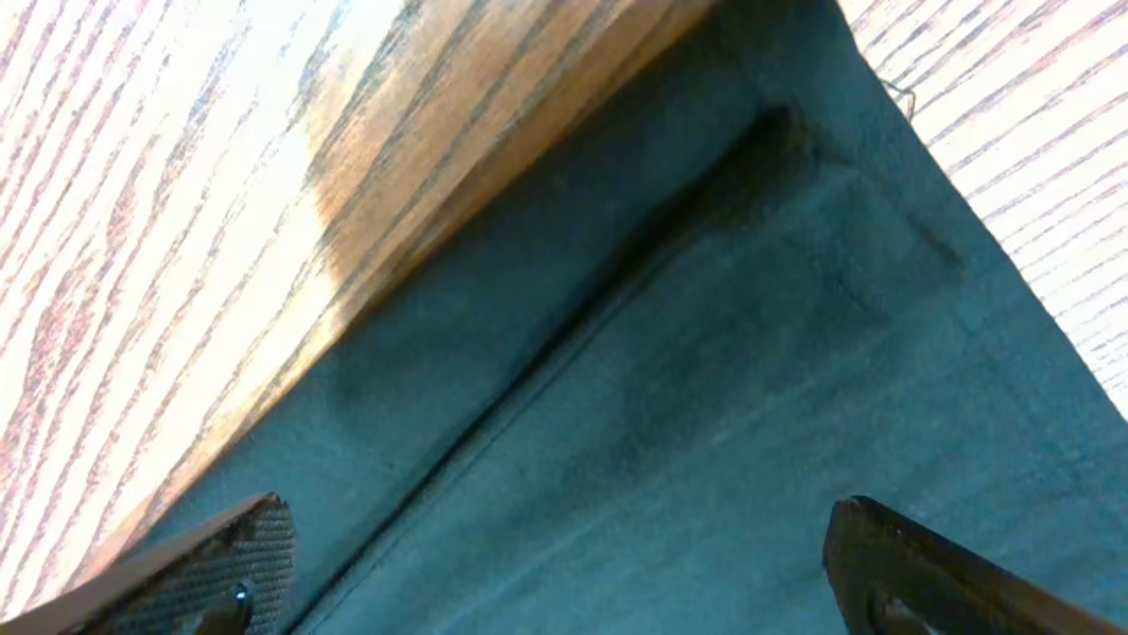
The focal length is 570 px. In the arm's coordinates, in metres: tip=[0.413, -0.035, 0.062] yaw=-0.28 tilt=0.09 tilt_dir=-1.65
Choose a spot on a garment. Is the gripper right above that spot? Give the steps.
Garment: pixel (727, 336)
Going straight down, the gripper lands at: (555, 320)
Gap right in the picture ≈ 0.047 m
Gap up in the picture ≈ -0.005 m
Picture right, in the arm's axes = (cos(yaw), sin(yaw)) = (cos(-0.28), sin(-0.28)) = (0.961, -0.276)
Picture up, in the arm's axes = (-sin(yaw), cos(yaw)) = (0.276, 0.961)
Move = gap right * picture right + gap up * picture up = 0.047 * (0.961, -0.276) + (-0.005) * (0.276, 0.961) = (0.044, -0.018) m
Goal = tip + move = (0.413, -0.035) + (0.044, -0.018) = (0.457, -0.053) m
Distance to move = sqrt(0.044^2 + (-0.018)^2) = 0.048 m
Lined up (within 0.02 m)? 0.048 >= 0.02, so no
